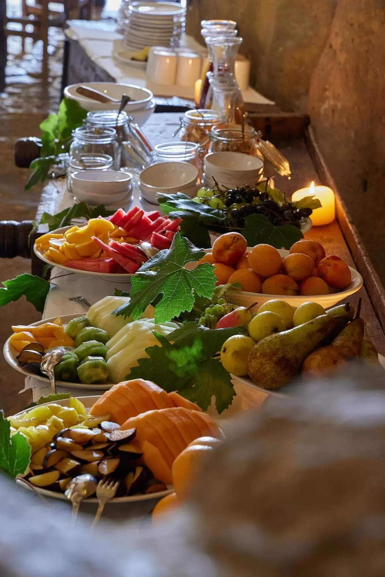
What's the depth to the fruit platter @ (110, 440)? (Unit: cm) 134.7 centimeters.
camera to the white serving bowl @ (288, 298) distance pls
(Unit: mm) 1606 millimeters.
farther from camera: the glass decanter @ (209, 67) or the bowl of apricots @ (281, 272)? The glass decanter.
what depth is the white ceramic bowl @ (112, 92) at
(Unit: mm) 2769 millimeters.
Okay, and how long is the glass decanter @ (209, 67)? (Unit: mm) 256 millimeters.
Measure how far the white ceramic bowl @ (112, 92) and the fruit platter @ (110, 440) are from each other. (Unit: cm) 163.3 centimeters.
